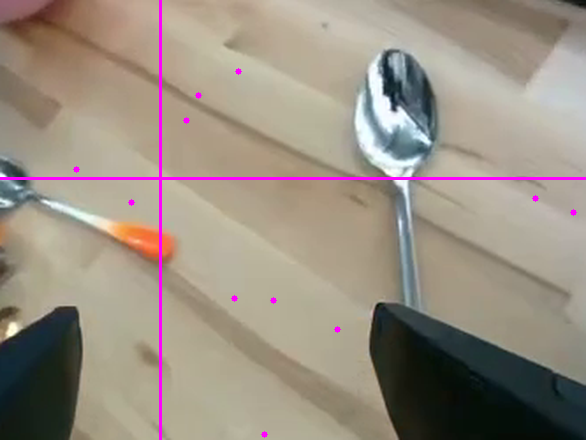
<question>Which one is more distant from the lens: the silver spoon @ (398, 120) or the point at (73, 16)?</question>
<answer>The point at (73, 16).</answer>
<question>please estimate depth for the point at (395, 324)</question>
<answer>Roughly 11.3 cm.</answer>
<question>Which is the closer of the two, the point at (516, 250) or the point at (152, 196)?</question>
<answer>The point at (516, 250).</answer>
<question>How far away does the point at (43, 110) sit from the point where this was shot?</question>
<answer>Roughly 38.4 cm.</answer>
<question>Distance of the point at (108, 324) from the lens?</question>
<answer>Roughly 32.9 cm.</answer>
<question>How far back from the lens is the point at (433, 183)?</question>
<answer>Roughly 30.9 cm.</answer>
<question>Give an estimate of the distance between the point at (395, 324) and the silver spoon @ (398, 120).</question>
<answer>Roughly 20.6 cm.</answer>
